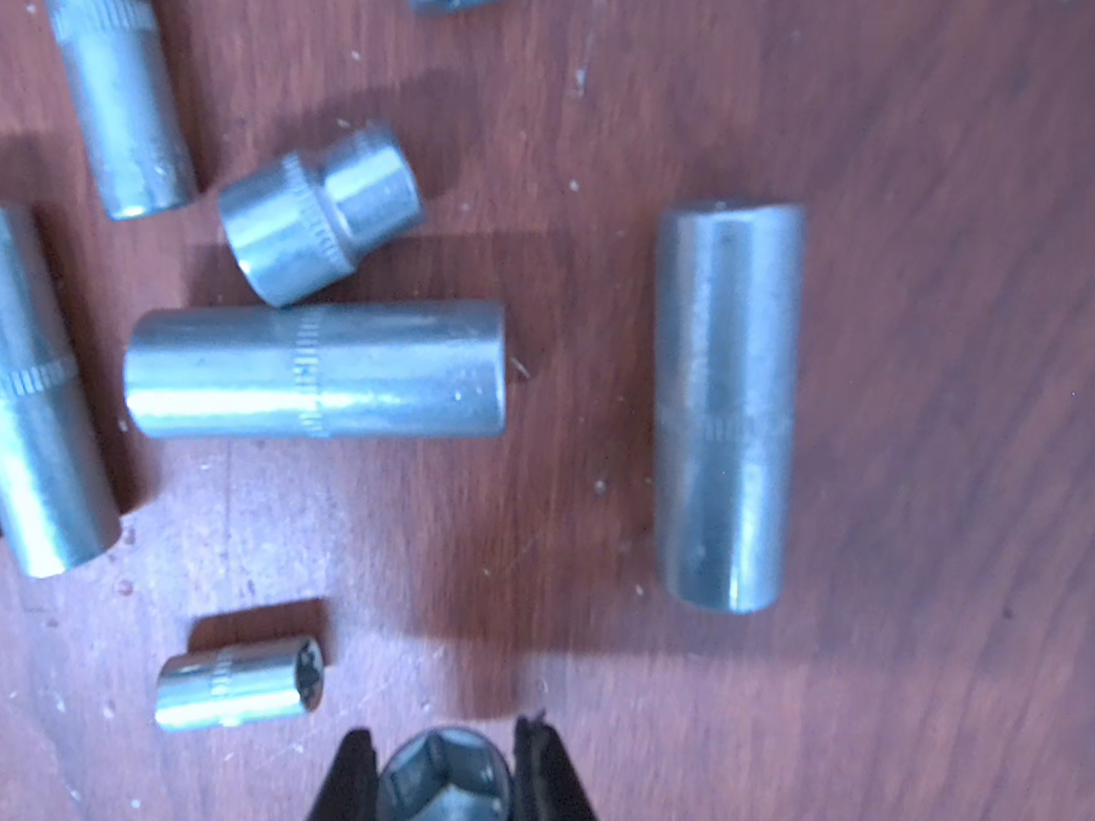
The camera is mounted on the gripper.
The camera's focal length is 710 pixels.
The range from the camera to the short socket at (319, 208) is 0.081 meters.
